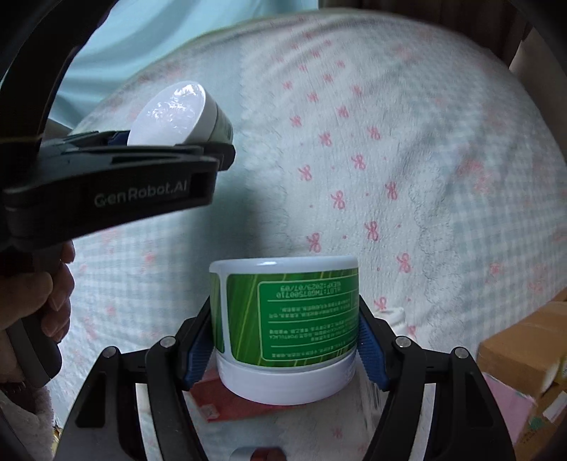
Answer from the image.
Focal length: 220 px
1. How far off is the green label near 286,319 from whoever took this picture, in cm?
6.8
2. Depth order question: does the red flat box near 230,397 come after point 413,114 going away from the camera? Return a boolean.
false
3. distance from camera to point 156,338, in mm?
187
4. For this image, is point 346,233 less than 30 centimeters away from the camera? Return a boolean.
true
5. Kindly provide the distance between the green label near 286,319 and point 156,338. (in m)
0.197
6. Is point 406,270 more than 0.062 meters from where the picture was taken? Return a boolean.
true
